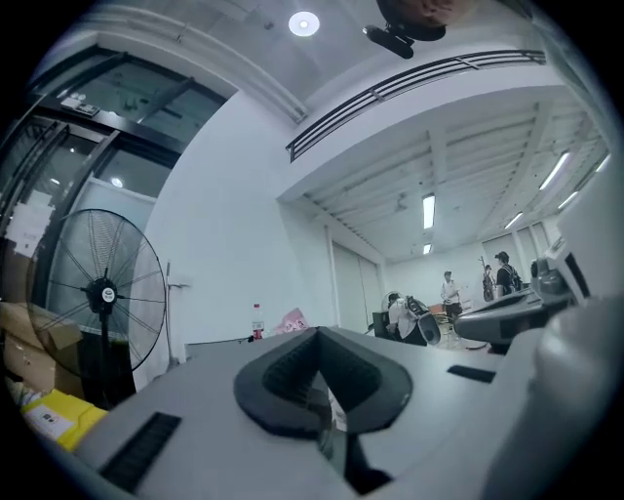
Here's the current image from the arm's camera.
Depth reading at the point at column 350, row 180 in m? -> 1.95 m from the camera.
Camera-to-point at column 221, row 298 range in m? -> The depth is 1.01 m.
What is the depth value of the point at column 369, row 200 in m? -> About 2.40 m from the camera.
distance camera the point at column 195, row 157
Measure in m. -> Approximately 1.05 m.
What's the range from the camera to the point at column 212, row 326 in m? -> Approximately 0.88 m.
